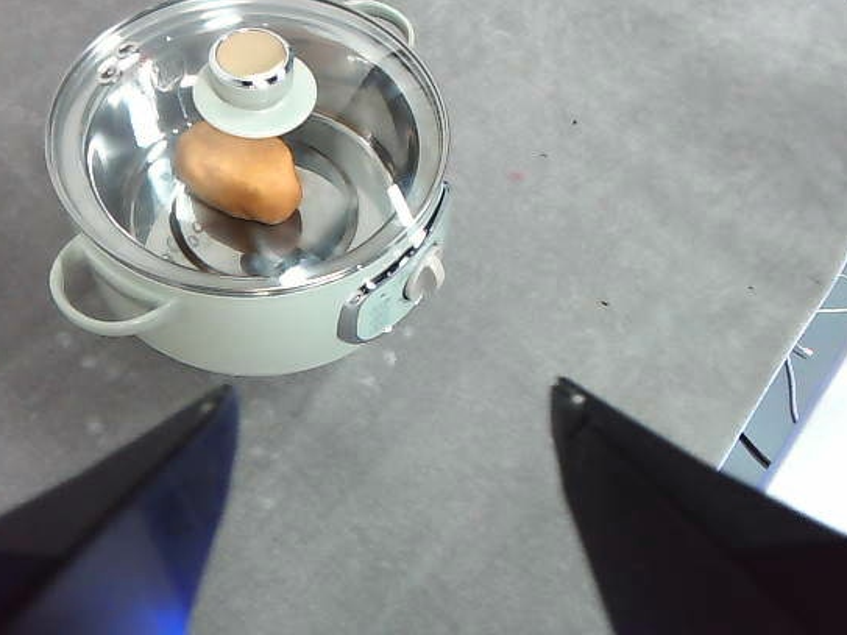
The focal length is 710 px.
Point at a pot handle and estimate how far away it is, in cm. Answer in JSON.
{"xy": [75, 253], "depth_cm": 40.2}
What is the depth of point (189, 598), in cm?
10.7
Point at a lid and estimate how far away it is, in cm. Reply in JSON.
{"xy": [259, 61], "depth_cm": 38.6}
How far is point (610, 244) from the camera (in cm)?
57.8
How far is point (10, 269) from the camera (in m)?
0.521
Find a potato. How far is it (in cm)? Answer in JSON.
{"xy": [245, 178], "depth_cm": 47.4}
